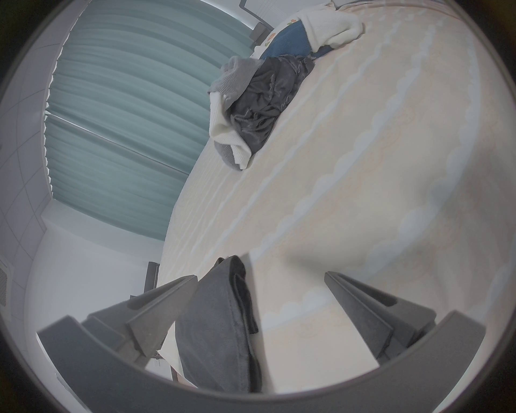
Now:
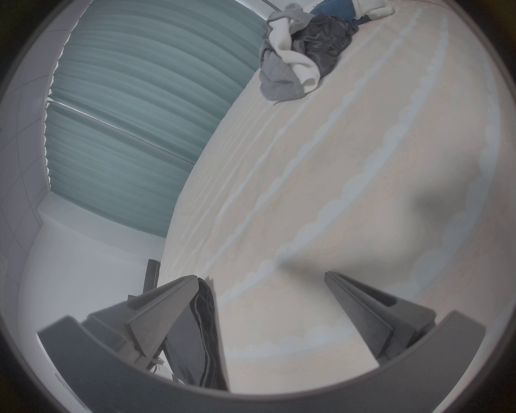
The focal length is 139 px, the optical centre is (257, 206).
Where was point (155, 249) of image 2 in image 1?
[155, 252]
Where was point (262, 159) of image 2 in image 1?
[211, 223]
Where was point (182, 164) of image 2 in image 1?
[176, 175]
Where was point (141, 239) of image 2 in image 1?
[141, 242]
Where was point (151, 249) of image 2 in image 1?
[150, 252]
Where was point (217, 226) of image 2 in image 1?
[190, 260]
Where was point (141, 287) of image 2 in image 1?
[142, 287]
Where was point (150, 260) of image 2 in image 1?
[150, 263]
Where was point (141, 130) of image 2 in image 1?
[137, 144]
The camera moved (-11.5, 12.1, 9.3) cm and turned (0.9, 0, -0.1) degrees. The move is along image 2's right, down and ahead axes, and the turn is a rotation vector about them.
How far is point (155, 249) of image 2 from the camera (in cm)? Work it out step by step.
In image 1: (155, 252)
Lens distortion: too large to triangulate
Depth by eye ≈ 201.1 cm
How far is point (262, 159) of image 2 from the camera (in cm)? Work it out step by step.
In image 1: (211, 223)
Lens distortion: small
Corrected for the turn = (211, 223) rotated by (-0.9, 0, 0.1) degrees = (211, 225)
Shift in y = 225 - 159 = 66 px
Pixels from centre = 225 - 206 = 19 px
Depth = (focal length · move down - pixels from centre · move ahead) / shift = (139 · 12.1 - 19 · 9.3) / 66 = (1681.9 - 176.7) / 66 = 1505.2 / 66 = 22.8 cm
